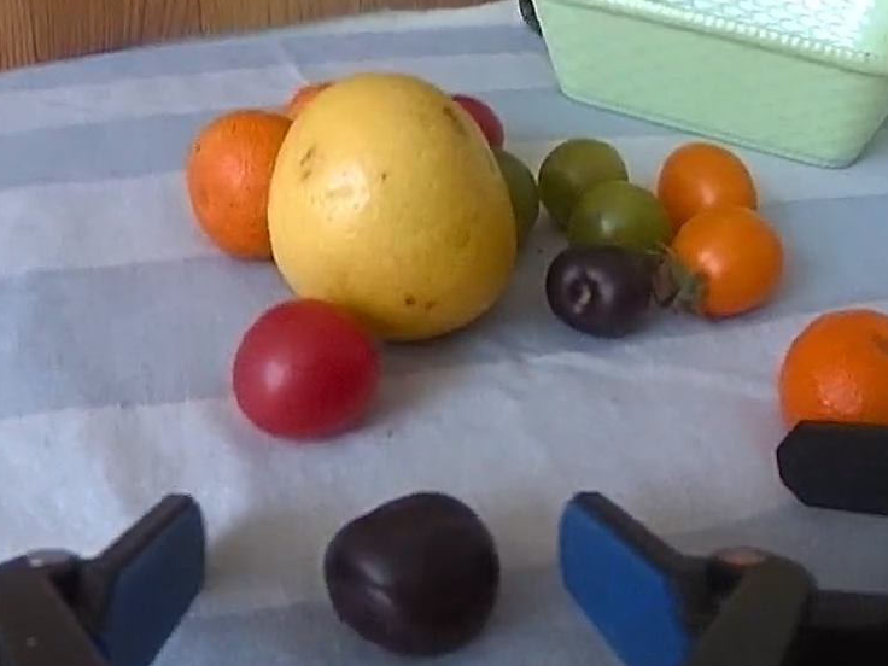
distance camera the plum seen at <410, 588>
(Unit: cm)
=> 13.7 cm
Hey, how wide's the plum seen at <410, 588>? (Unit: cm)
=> 2.9 cm
